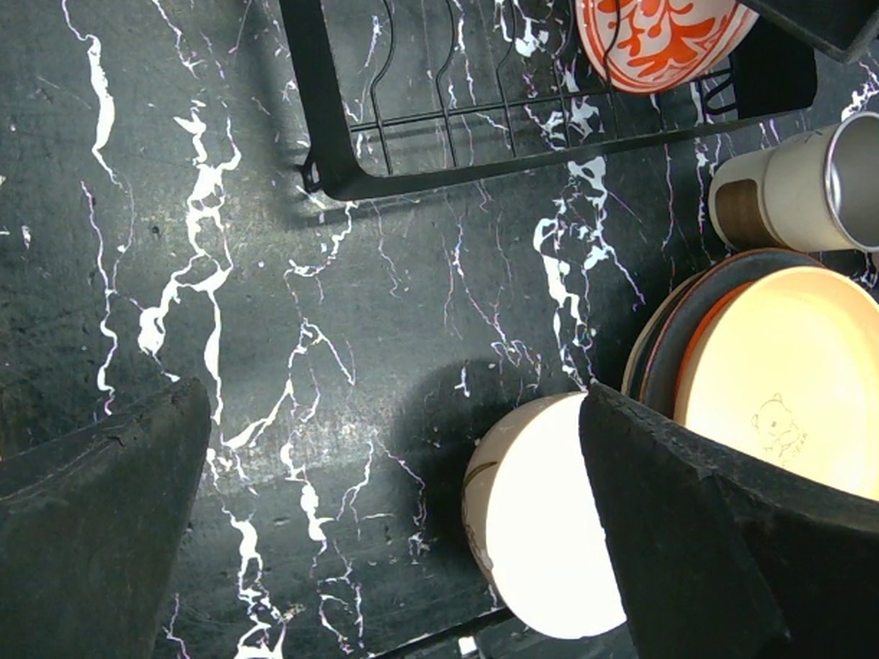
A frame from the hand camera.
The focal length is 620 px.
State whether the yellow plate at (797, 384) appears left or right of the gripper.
right

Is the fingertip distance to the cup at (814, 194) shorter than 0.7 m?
yes

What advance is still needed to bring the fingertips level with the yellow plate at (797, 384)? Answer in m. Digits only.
0.132

